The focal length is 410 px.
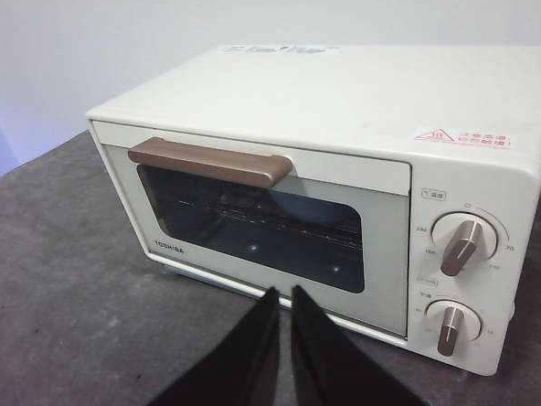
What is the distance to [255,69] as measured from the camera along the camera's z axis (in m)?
0.418

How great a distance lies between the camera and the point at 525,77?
0.984 ft

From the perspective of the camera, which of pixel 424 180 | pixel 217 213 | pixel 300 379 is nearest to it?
pixel 300 379

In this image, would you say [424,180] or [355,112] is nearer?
[424,180]

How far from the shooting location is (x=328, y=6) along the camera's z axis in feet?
1.981

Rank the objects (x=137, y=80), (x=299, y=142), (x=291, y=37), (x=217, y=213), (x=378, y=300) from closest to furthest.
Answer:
(x=299, y=142) < (x=378, y=300) < (x=217, y=213) < (x=291, y=37) < (x=137, y=80)

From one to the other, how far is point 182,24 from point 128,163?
43.8 cm

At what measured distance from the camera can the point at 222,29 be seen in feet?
2.311

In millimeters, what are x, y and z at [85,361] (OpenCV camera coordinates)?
(-177, 152, 404)

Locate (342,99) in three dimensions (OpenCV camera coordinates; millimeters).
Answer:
(56, -81, 318)

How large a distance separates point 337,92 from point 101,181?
0.514 m

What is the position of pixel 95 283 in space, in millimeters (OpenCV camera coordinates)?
(-206, 95, 496)

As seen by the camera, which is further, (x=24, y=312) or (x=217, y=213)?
(x=24, y=312)

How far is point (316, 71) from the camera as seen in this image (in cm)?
38.6

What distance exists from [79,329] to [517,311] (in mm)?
431

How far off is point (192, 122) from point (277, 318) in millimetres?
249

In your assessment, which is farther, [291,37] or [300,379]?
[291,37]

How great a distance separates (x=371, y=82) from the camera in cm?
33.8

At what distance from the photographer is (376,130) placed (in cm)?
26.5

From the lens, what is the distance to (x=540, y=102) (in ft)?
0.859

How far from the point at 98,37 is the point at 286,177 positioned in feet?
2.352

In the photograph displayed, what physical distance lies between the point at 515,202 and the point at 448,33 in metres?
0.424

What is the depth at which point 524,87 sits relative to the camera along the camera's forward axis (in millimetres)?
286
